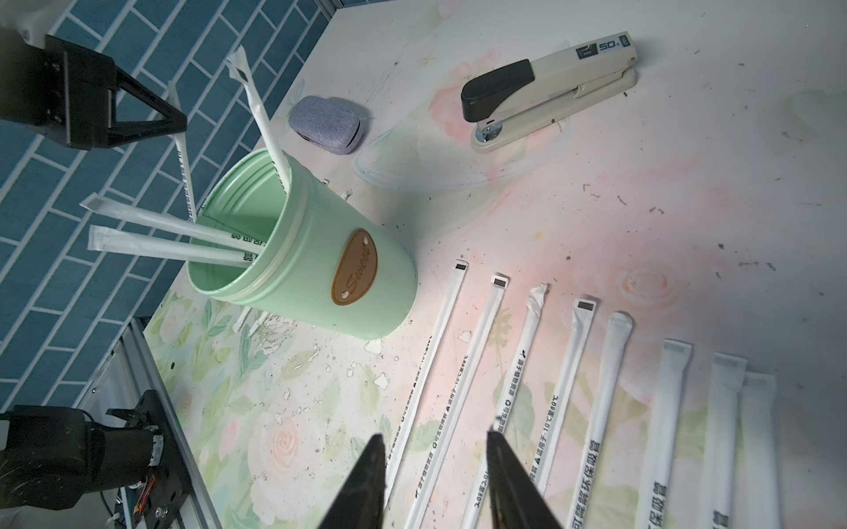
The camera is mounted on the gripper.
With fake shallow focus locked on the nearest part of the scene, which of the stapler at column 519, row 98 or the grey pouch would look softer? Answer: the grey pouch
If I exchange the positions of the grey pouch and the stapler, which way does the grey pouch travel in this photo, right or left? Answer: right
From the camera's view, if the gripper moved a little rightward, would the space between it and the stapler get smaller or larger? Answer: smaller
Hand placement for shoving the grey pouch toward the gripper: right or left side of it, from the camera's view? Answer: left
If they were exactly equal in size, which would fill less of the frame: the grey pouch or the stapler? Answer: the grey pouch
